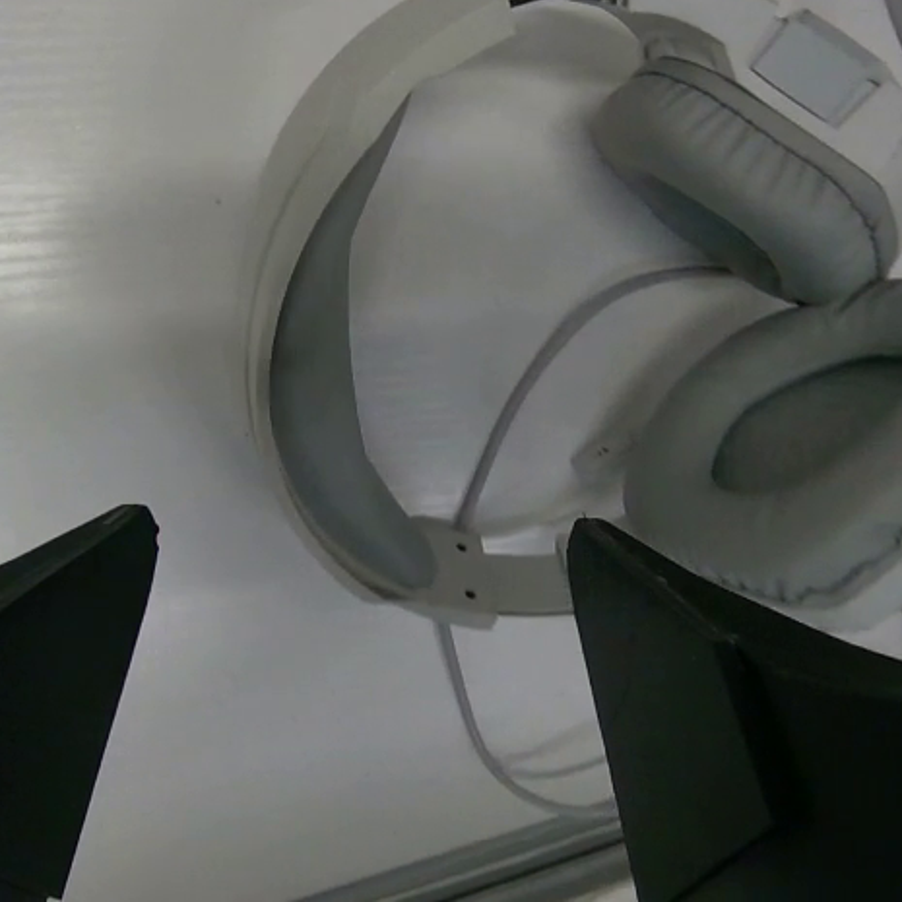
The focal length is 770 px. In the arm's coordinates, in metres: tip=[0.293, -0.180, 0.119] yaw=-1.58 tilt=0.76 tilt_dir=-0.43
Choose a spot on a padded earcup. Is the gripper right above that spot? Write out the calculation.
Padded earcup: at (734, 175)
Going straight down, the gripper lands at: (291, 466)
Gap right in the image: about 0.107 m
Gap up in the image: about 0.075 m
Image right, in the arm's axes = (cos(yaw), sin(yaw)) = (cos(-1.58), sin(-1.58)) = (-0.009, -1.000)
Image up, in the arm's axes = (-sin(yaw), cos(yaw)) = (1.000, -0.009)
Move = gap right * image right + gap up * image up = 0.107 * (-0.009, -1.000) + 0.075 * (1.000, -0.009) = (0.074, -0.108) m
Target = tip + move = (0.293, -0.180) + (0.074, -0.108) = (0.367, -0.288) m
Distance to move = sqrt(0.074^2 + (-0.108)^2) = 0.131 m
Lined up (within 0.02 m)? 0.131 >= 0.02, so no
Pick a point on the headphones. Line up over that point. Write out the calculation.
Headphones: at (821, 470)
Going straight down, the gripper lands at: (291, 466)
Gap right in the image: about 0.130 m
Gap up in the image: about 0.000 m
Image right, in the arm's axes = (cos(yaw), sin(yaw)) = (cos(-1.58), sin(-1.58)) = (-0.009, -1.000)
Image up, in the arm's axes = (-sin(yaw), cos(yaw)) = (1.000, -0.009)
Move = gap right * image right + gap up * image up = 0.130 * (-0.009, -1.000) + 0.000 * (1.000, -0.009) = (-0.001, -0.130) m
Target = tip + move = (0.293, -0.180) + (-0.001, -0.130) = (0.292, -0.310) m
Distance to move = sqrt((-0.001)^2 + (-0.130)^2) = 0.130 m
Already lined up (within 0.02 m)? 0.130 >= 0.02, so no
